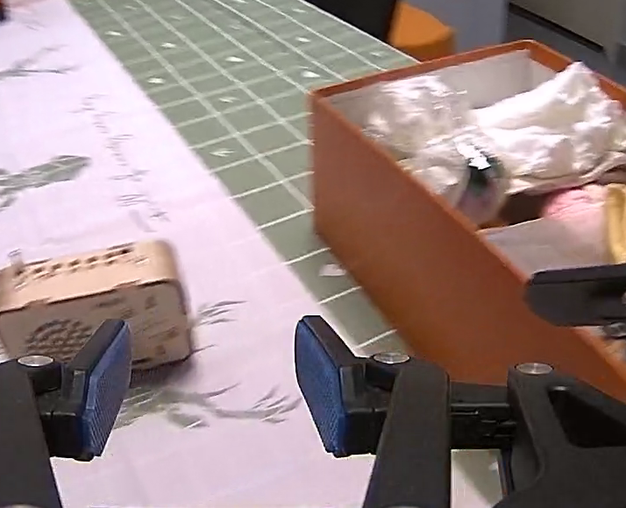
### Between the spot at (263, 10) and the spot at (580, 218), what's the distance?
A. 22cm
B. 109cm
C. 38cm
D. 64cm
D. 64cm

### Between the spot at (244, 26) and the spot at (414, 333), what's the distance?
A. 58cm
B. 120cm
A. 58cm

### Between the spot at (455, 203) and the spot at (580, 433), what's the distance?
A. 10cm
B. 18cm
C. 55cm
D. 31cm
D. 31cm

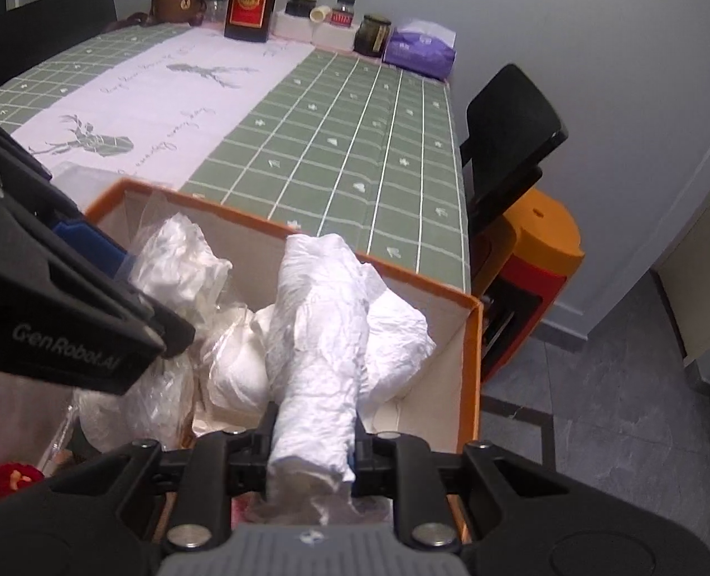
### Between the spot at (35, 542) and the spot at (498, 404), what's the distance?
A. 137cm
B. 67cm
A. 137cm

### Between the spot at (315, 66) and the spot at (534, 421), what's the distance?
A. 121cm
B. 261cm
A. 121cm

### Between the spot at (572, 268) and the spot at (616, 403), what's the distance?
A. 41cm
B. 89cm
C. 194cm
B. 89cm

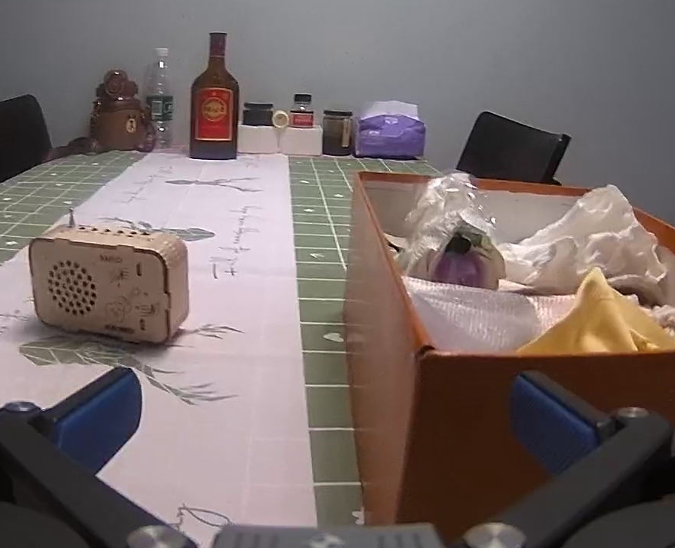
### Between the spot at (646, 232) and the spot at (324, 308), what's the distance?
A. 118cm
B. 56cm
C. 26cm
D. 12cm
C. 26cm

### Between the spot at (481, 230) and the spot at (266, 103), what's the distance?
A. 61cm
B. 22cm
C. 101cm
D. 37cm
C. 101cm

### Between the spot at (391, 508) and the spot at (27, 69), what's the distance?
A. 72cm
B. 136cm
B. 136cm

